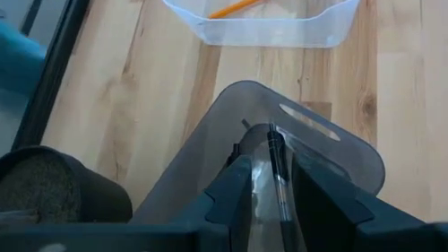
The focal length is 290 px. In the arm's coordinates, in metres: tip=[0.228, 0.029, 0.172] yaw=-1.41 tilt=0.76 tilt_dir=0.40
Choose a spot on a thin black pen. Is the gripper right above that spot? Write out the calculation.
Thin black pen: at (278, 186)
Going straight down, the gripper lands at: (296, 208)
Error right in the picture: about -0.016 m
Error up in the picture: about 0.020 m
Picture right, in the arm's axes = (cos(yaw), sin(yaw)) = (cos(-1.41), sin(-1.41)) = (0.160, -0.987)
Picture up, in the arm's axes = (-sin(yaw), cos(yaw)) = (0.987, 0.160)
Move = error right * picture right + error up * picture up = -0.016 * (0.160, -0.987) + 0.020 * (0.987, 0.160) = (0.017, 0.019) m
New position = tip + move = (0.228, 0.029) + (0.017, 0.019) = (0.245, 0.048) m
Distance to move = sqrt(0.017^2 + 0.019^2) = 0.025 m
Lined up (within 0.02 m)? 0.025 >= 0.02, so no
